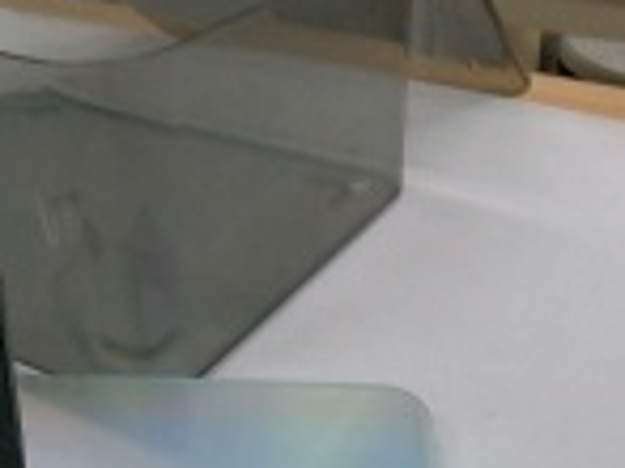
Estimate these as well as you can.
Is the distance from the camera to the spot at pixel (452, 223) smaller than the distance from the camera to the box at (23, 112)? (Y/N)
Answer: N
